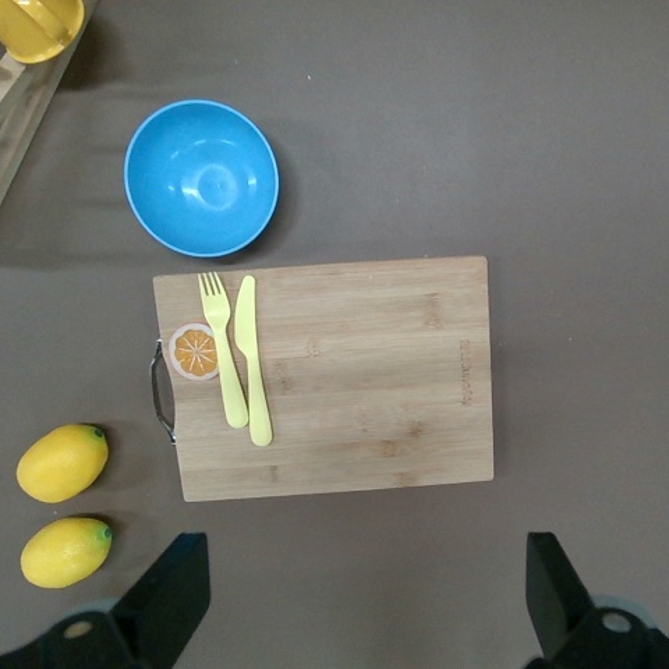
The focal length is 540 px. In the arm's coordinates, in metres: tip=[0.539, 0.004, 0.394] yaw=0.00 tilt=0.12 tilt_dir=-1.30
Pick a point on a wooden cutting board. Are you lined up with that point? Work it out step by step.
Wooden cutting board: at (375, 351)
Going straight down, the gripper lands at: (380, 326)
Error right in the image ≈ -0.006 m
Error up in the image ≈ -0.026 m
Image right, in the arm's axes = (cos(yaw), sin(yaw)) = (cos(0.00), sin(0.00)) = (1.000, 0.000)
Image up, in the arm's axes = (-sin(yaw), cos(yaw)) = (0.000, 1.000)
Move = error right × image right + error up × image up = -0.006 × (1.000, 0.000) + (-0.026) × (0.000, 1.000) = (-0.006, -0.026) m
Target = tip + move = (0.539, 0.004) + (-0.006, -0.026) = (0.533, -0.022) m
Distance to move = √((-0.006)² + (-0.026)²) = 0.027 m
Lined up (within 0.02 m)? 0.027 ≥ 0.02, so no
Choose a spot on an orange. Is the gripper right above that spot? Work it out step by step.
Orange: at (193, 347)
Going straight down, the gripper lands at: (380, 326)
Error right in the image ≈ -0.186 m
Error up in the image ≈ -0.016 m
Image right, in the arm's axes = (cos(yaw), sin(yaw)) = (cos(0.00), sin(0.00)) = (1.000, 0.000)
Image up, in the arm's axes = (-sin(yaw), cos(yaw)) = (0.000, 1.000)
Move = error right × image right + error up × image up = -0.186 × (1.000, 0.000) + (-0.016) × (0.000, 1.000) = (-0.186, -0.016) m
Target = tip + move = (0.539, 0.004) + (-0.186, -0.016) = (0.353, -0.012) m
Distance to move = √((-0.186)² + (-0.016)²) = 0.187 m
Lined up (within 0.02 m)? 0.187 ≥ 0.02, so no
